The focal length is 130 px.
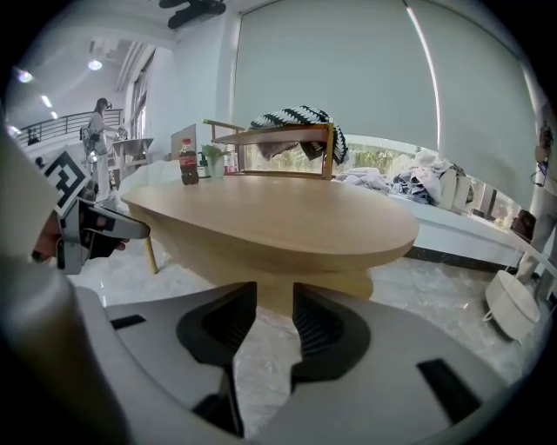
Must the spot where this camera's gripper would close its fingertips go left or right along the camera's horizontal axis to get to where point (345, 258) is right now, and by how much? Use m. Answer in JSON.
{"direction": "right", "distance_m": 0.056}

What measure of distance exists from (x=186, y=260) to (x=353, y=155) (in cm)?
134.2

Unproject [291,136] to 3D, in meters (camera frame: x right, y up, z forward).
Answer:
(0.080, 0.452, 0.631)

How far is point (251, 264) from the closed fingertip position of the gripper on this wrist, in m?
0.022

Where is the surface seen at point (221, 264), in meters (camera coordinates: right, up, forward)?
(-0.056, -0.045, 0.127)

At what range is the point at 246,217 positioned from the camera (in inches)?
5.63

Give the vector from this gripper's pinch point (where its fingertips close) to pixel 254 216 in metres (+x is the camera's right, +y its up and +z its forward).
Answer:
(-0.017, 0.058, 0.040)

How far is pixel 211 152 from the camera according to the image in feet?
1.635

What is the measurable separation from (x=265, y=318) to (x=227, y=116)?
5.210ft

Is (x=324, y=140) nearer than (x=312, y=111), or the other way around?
(x=312, y=111)

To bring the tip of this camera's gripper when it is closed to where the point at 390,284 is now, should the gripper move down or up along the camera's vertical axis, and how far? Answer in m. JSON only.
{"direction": "down", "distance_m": 0.283}

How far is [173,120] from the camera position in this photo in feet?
3.949

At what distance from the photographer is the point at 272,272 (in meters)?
0.109

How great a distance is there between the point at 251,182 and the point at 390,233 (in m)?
0.370

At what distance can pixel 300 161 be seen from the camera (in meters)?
1.319

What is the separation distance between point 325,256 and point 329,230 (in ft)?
0.119

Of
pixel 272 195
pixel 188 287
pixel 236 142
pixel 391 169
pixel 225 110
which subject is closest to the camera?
pixel 272 195

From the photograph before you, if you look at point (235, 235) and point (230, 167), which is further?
point (230, 167)

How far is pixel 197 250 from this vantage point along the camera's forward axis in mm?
132

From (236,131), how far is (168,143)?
1.410m

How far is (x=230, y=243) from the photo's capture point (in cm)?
11.8

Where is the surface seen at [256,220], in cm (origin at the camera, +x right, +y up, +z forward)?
(-2.1, 0.1, 13.6)

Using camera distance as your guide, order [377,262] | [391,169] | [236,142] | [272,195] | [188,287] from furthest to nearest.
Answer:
[391,169] > [236,142] > [188,287] > [272,195] > [377,262]

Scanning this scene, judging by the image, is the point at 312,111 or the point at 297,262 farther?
the point at 312,111

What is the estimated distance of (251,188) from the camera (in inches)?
12.27

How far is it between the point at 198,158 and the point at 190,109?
0.603m

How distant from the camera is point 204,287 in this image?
54.4 cm
